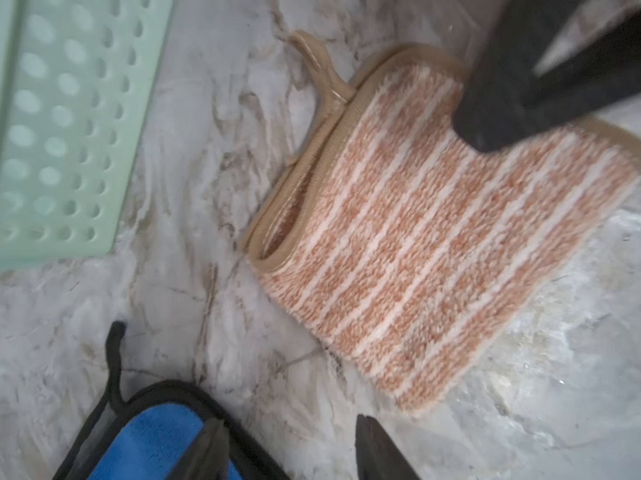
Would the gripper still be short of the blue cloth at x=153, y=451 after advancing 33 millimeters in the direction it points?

yes

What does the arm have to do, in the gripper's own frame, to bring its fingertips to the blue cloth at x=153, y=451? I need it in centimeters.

left by 8.6; down by 8.8; forward by 4.7

